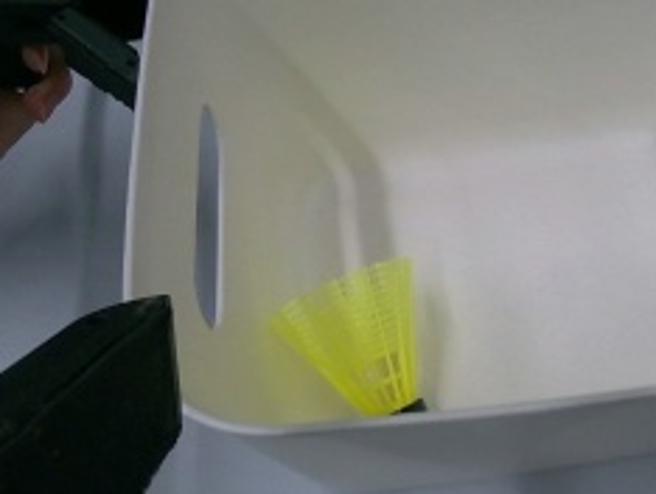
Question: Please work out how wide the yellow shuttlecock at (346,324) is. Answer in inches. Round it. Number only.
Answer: 2

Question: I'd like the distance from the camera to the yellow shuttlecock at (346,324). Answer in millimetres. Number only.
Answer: 244

